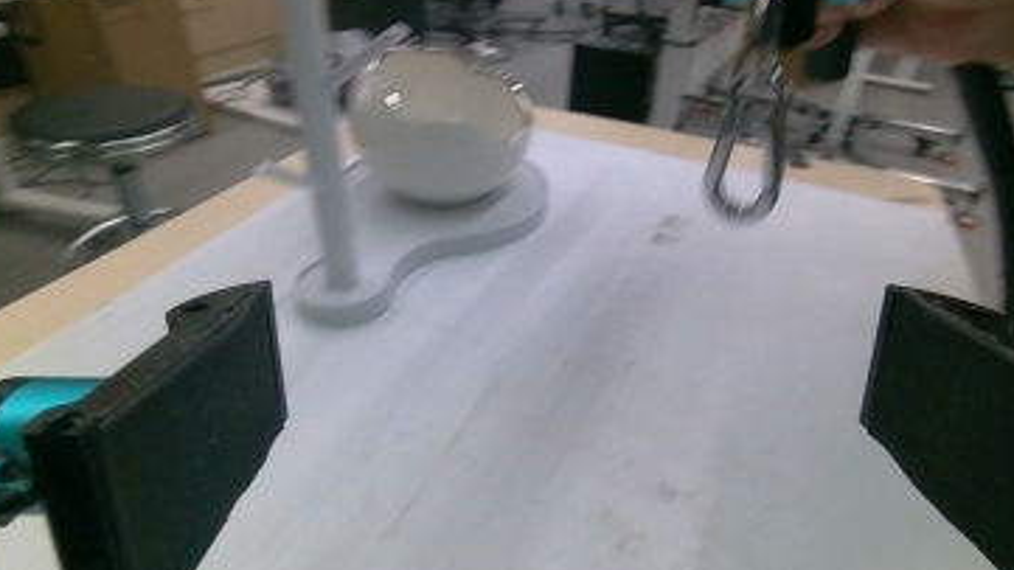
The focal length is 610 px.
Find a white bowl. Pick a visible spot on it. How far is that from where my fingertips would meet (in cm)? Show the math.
Where the fingertips would meet: at (563, 315), depth ~ 11.4 cm
White bowl: at (459, 141), depth ~ 40.5 cm
Forward = object depth - fingertip depth = 40.5 - 11.4 = 29.1 cm
Right of the fingertips ~ -4.4 cm
Down from the fingertips ~ -9.6 cm
Distance = sqrt(forward**2 + right**2 + down**2) = sqrt(29.1**2 + (-4.4)**2 + (-9.6)**2) = 31.0 cm
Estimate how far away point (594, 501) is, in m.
0.271
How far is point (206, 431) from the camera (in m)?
0.068
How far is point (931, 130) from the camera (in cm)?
237.5
